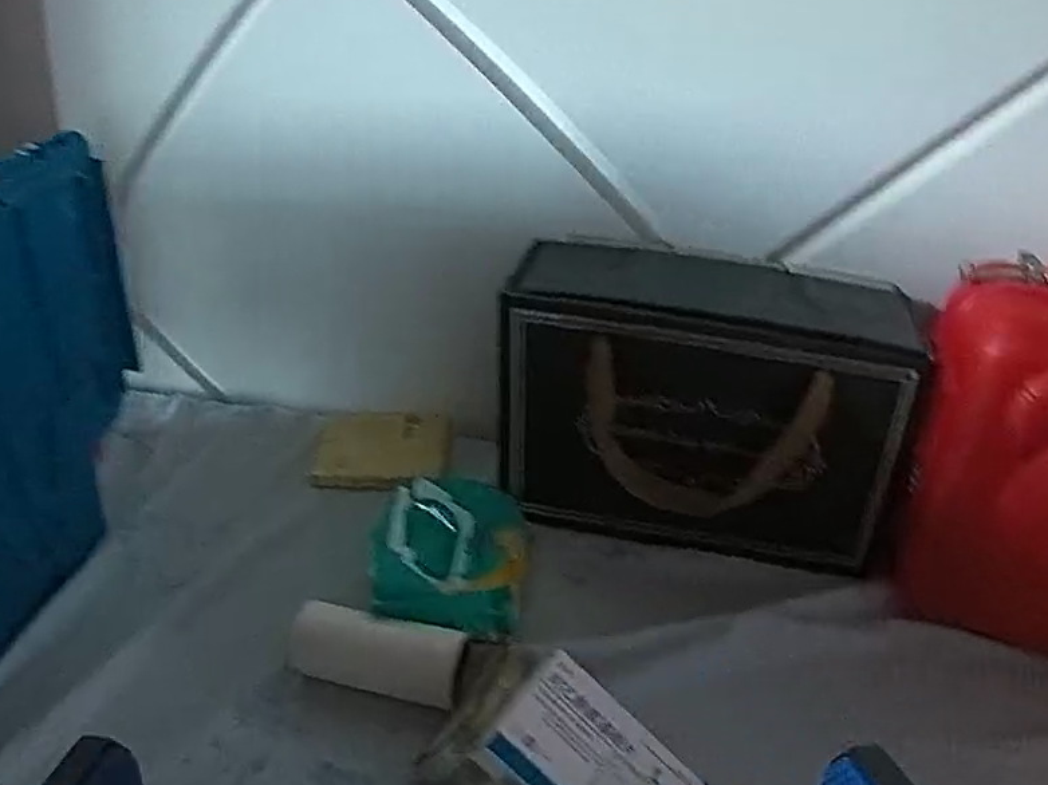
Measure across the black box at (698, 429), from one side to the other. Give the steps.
Real size ~ 20.0 cm
Opposite edges: (680, 543), (727, 260)
Apparent size = sqrt((727 - 680)**2 + (543 - 260)**2) = 287 px
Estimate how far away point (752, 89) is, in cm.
49.2
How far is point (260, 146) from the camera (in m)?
0.618
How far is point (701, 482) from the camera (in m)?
0.533
